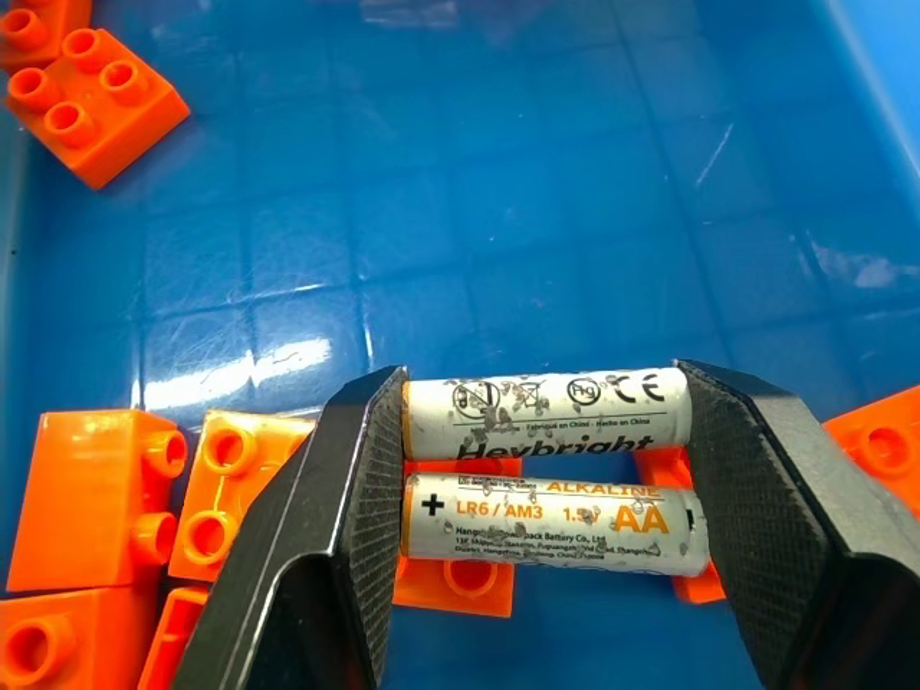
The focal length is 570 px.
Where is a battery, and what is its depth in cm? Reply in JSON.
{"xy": [624, 528], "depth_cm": 9.2}
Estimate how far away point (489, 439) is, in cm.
9.9
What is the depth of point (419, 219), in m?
0.140
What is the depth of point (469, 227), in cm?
13.9
